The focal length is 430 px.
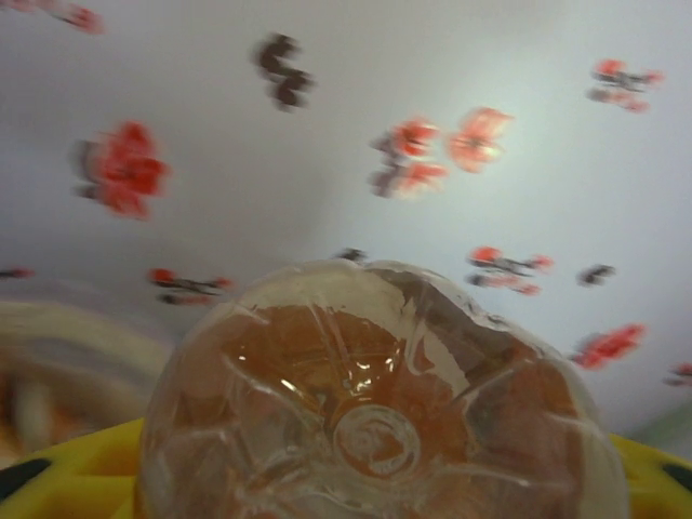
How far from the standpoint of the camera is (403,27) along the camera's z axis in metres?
0.366

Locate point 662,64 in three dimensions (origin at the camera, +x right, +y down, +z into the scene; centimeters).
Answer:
(29.6, -18.2, 39.4)

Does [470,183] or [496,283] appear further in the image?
[496,283]

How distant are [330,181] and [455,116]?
143 mm

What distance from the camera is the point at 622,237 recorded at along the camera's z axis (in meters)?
0.525

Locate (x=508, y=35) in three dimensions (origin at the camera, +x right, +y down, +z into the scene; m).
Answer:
(0.144, -0.198, 0.373)

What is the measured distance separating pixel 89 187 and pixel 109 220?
1.68 inches

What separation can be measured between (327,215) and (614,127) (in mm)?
314

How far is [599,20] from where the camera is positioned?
1.208 feet

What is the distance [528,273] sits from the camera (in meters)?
0.558

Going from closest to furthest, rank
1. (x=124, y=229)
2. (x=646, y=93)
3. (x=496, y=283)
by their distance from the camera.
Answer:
(x=646, y=93) → (x=124, y=229) → (x=496, y=283)

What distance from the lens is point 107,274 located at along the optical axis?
52.9 cm

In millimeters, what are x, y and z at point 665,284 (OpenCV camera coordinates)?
(442, 36, 582)

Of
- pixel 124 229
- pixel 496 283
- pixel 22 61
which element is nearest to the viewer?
pixel 22 61

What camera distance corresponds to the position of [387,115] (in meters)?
0.415

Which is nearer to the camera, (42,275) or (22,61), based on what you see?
(22,61)

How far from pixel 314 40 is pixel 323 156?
0.361 ft

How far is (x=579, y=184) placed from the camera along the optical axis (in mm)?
474

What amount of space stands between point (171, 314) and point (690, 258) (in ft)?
2.281

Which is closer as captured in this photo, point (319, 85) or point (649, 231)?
point (319, 85)

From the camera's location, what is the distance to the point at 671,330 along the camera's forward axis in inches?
25.44

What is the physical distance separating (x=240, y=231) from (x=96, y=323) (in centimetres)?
26.7

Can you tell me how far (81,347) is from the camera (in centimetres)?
24.6
